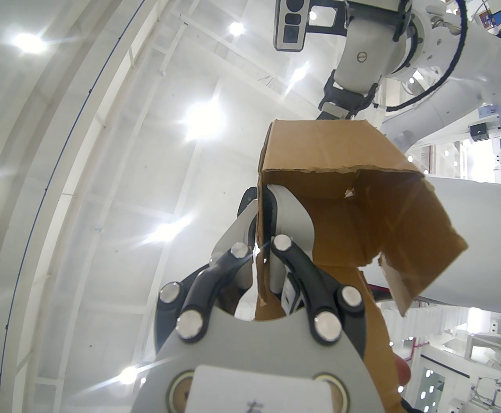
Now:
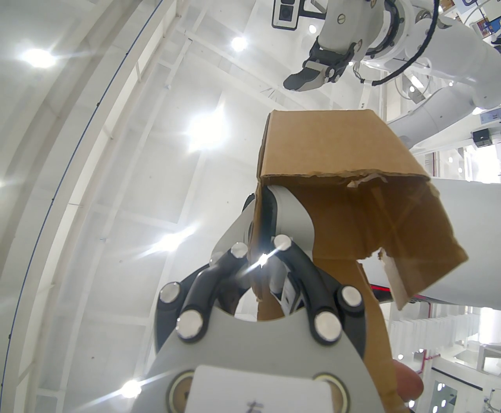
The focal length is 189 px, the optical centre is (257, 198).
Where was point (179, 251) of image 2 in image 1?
[175, 242]
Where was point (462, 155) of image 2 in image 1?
[458, 149]
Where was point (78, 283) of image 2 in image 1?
[74, 273]
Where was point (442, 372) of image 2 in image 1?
[431, 359]
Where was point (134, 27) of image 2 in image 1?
[127, 10]
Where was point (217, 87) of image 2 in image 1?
[213, 74]
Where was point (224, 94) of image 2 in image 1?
[221, 81]
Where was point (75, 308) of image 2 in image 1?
[72, 298]
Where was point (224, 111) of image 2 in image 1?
[221, 99]
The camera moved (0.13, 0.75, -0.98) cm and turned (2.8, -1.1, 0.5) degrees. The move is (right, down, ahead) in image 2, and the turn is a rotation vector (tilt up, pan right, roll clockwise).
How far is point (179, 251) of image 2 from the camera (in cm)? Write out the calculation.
In image 1: (175, 242)
Lens distortion: small
With the camera's turn undone = (175, 242) rotated by (-2.8, 1.1, -0.5) degrees = (179, 252)
Parallax in y = 252 - 251 = 1 px, too small to triangulate
Estimated depth ~ 391.8 cm
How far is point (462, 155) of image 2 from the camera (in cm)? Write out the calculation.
In image 1: (458, 149)
Lens distortion: too large to triangulate
Estimated depth ~ 418.2 cm
